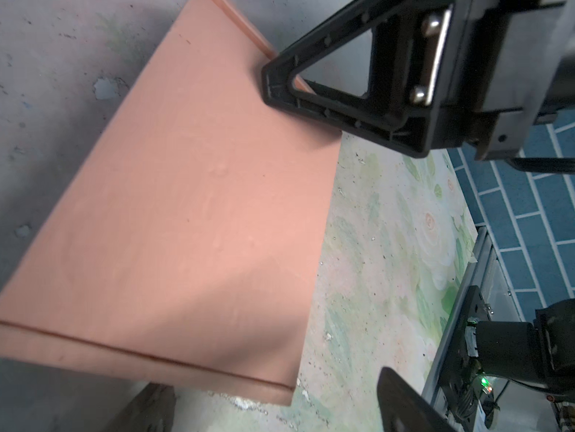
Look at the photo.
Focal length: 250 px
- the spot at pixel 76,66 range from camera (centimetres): 12.1
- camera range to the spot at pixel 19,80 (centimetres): 10.5
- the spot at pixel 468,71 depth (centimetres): 10.3
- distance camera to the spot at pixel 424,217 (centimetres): 36.0
